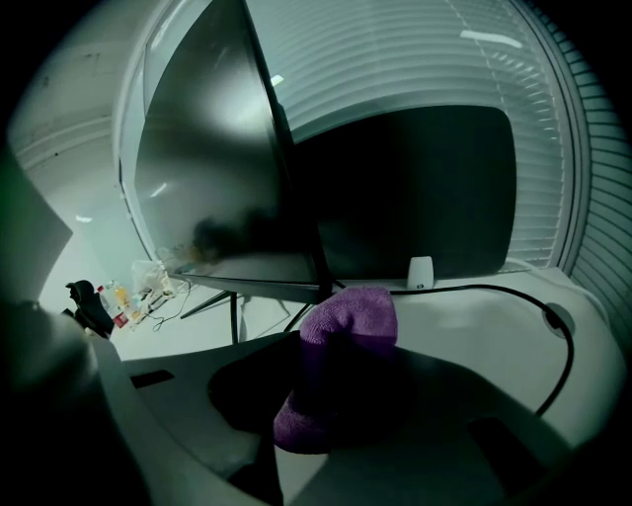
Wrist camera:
Operator: How far from the camera would you say the surface at <221, 140> is? I need it in inches. Number only.
Robot: 3.3
Operator: How much greater is the camera distance to the surface at <444, 269> than to the surface at <381, 326>? I need it in inches. Number only.
Robot: 3.5
Operator: I'd like to know the distance between the surface at <405, 279> and the surface at <221, 140>. I need it in inches. Number only.
Robot: 11.2
Operator: Distance, the surface at <201, 169> to the surface at <219, 188>? I need it in inches. Number only.
Robot: 1.2
Operator: which is deeper the surface at <401, 284> or the surface at <219, 188>
Robot: surface at <401, 284>
Operator: i need the depth for the surface at <405, 279>
I need it in inches. Number only.
Robot: 8.7
